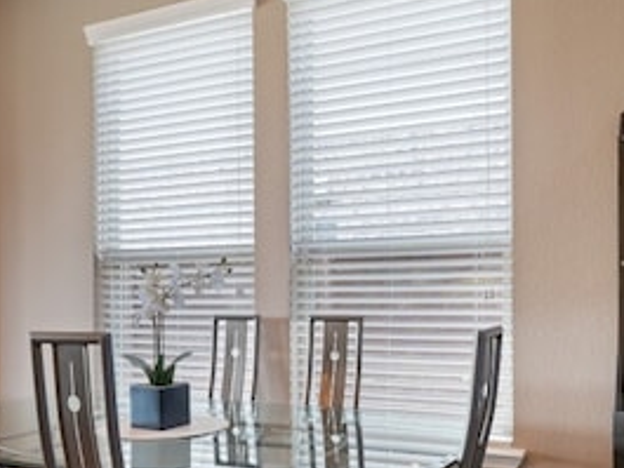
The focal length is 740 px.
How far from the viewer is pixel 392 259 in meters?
2.90

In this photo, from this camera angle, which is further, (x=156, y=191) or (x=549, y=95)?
(x=156, y=191)

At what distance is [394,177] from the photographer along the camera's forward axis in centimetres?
290

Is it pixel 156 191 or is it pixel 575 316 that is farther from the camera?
pixel 156 191

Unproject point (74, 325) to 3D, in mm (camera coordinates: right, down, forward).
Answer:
(-1169, 460, 3637)

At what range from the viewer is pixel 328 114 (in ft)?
10.0

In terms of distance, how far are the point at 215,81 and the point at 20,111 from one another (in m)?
1.22

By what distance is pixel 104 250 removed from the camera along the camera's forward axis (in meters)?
3.60

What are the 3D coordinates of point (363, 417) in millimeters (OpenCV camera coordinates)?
(183, 647, 2540)

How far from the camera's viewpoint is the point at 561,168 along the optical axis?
8.49ft

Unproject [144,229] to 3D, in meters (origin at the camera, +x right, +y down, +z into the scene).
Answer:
(-0.78, -0.01, 3.50)

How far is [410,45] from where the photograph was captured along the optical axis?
9.49ft

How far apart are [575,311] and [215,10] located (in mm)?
1988

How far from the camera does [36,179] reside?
3823mm

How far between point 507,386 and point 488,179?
764 mm

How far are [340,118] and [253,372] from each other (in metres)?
1.11

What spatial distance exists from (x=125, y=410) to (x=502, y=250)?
170 centimetres

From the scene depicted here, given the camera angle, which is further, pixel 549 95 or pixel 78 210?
pixel 78 210

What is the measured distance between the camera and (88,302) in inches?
142

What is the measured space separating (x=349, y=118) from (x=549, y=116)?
31.0 inches

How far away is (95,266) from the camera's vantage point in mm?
3617

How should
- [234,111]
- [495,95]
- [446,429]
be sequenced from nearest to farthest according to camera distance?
[446,429] < [495,95] < [234,111]

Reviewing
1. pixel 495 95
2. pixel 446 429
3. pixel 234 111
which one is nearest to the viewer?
pixel 446 429
